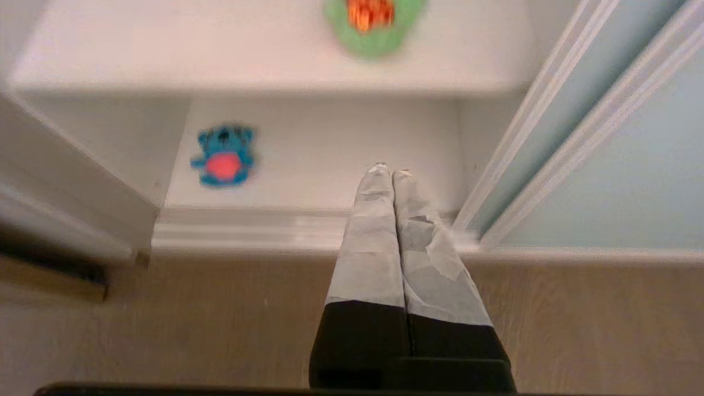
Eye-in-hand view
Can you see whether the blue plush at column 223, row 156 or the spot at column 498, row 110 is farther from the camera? the blue plush at column 223, row 156
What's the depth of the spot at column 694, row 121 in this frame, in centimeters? 42.4 cm
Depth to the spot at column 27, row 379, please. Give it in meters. 0.875 m
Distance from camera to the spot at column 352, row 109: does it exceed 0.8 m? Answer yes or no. yes
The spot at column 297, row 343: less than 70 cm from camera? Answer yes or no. no
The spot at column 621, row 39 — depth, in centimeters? 36.5 cm
